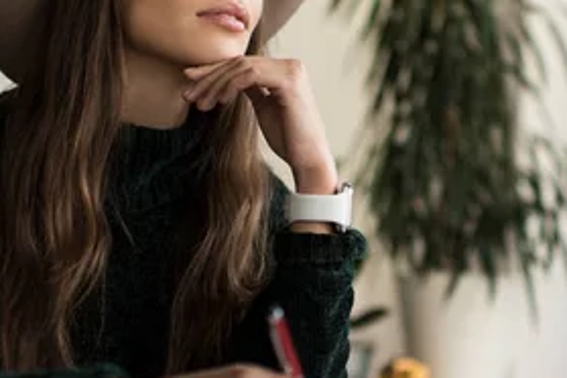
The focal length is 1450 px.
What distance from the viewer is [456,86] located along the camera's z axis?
11.0 feet

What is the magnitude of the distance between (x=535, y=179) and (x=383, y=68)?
0.52m

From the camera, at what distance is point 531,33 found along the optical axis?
3.66 metres

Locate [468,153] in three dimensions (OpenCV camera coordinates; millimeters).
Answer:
(431, -83, 3353)

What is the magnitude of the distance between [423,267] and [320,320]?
191cm

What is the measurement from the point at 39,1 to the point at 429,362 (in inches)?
75.5

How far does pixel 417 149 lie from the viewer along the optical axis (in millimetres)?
3369

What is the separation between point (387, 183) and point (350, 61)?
0.63 meters

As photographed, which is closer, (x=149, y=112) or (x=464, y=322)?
(x=149, y=112)

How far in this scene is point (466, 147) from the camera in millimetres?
3353

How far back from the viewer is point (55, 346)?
4.76 ft

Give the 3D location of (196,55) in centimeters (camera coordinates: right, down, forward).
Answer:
(-9, -14, 155)

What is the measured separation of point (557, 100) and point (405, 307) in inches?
28.3

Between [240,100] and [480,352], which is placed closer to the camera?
[240,100]

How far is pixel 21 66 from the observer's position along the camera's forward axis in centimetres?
173

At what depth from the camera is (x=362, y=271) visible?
12.8ft

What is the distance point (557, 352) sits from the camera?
3658 mm

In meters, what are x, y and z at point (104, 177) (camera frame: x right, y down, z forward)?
(-0.19, -0.01, 1.56)

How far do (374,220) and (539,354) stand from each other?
0.56 meters

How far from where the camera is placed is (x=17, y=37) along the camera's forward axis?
169 cm

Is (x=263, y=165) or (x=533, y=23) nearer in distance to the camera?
(x=263, y=165)
